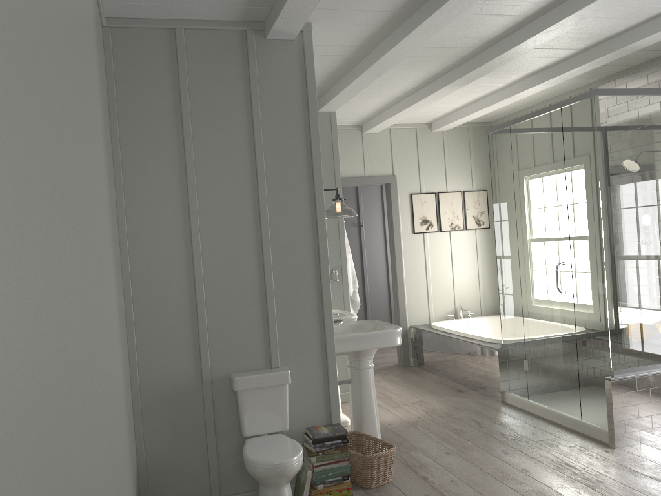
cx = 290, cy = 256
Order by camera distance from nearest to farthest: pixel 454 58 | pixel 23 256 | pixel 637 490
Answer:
pixel 23 256
pixel 637 490
pixel 454 58

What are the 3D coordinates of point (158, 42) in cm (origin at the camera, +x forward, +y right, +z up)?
(315, -73, 118)

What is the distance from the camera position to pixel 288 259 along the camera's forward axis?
3336 mm

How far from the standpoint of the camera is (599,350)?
3.87 m

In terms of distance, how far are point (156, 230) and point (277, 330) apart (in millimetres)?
895

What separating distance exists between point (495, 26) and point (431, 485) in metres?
2.88

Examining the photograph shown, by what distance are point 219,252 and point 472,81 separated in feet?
8.74

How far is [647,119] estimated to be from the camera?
3853mm

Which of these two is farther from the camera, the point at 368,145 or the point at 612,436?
the point at 368,145

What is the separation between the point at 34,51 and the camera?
2.73ft

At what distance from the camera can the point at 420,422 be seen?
4.55 metres

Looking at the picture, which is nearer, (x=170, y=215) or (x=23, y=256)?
(x=23, y=256)

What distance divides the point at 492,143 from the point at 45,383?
4758 millimetres

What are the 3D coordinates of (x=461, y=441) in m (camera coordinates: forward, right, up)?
(4.08, 1.22, -1.32)

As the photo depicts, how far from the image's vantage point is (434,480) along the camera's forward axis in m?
3.46

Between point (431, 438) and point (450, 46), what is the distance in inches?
110

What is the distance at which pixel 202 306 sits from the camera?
10.5 ft

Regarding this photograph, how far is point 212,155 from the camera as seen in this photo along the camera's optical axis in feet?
10.6

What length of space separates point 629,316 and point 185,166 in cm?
306

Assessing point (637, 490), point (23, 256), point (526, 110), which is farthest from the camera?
point (526, 110)

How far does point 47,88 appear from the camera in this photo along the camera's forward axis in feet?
3.05

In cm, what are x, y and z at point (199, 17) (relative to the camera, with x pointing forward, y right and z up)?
(316, -50, 133)
